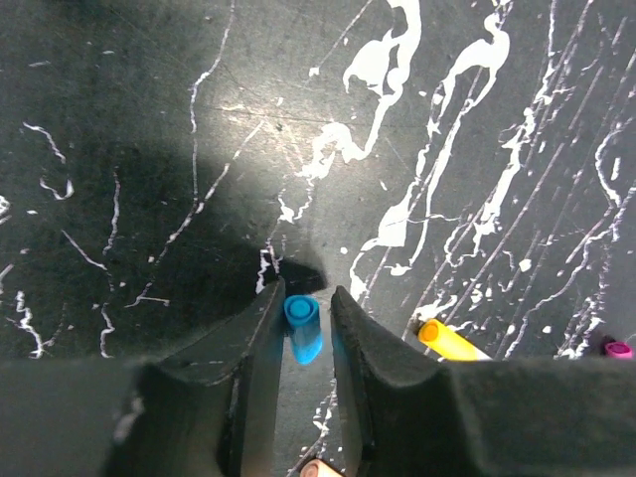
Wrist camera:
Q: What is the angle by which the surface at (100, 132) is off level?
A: Approximately 0 deg
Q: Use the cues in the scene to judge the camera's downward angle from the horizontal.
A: Approximately 63 deg
